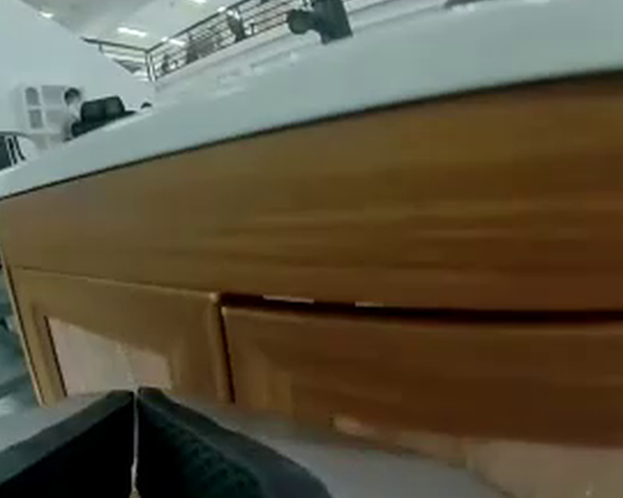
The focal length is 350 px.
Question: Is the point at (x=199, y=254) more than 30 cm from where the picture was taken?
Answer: no

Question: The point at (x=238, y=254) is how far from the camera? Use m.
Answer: 0.163 m

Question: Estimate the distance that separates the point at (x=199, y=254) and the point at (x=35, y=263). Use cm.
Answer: 19.0 cm

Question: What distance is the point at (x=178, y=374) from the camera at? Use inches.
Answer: 7.8 in

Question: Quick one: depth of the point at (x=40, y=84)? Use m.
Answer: 2.815 m

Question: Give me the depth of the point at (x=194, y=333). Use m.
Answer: 0.185 m

